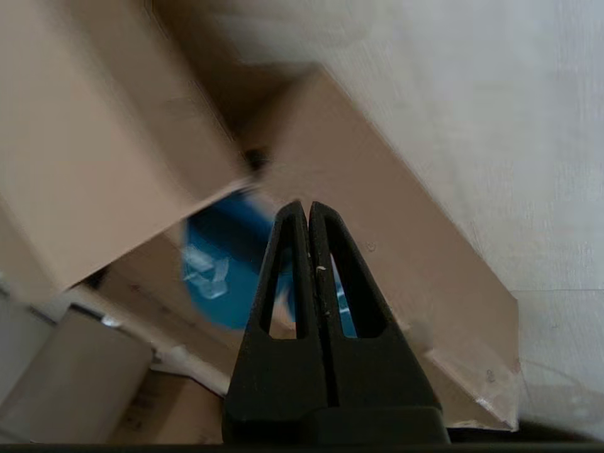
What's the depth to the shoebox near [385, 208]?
28.2cm
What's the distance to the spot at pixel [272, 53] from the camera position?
27.6cm
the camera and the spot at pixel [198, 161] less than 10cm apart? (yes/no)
no
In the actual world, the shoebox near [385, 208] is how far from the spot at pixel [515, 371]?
19.8cm
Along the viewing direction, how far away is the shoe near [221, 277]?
32.0cm
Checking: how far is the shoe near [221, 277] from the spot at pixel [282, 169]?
13.2cm
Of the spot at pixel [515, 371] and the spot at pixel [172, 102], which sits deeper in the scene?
the spot at pixel [515, 371]
